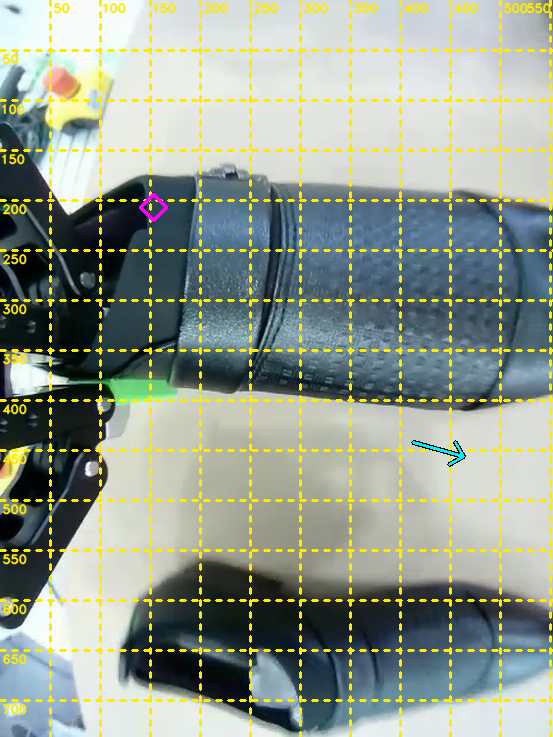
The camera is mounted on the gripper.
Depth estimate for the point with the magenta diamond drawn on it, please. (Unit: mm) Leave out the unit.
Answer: 99
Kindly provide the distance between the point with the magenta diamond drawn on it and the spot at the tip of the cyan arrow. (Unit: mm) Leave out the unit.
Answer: 208
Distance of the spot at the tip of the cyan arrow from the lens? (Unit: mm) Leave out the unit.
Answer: 221
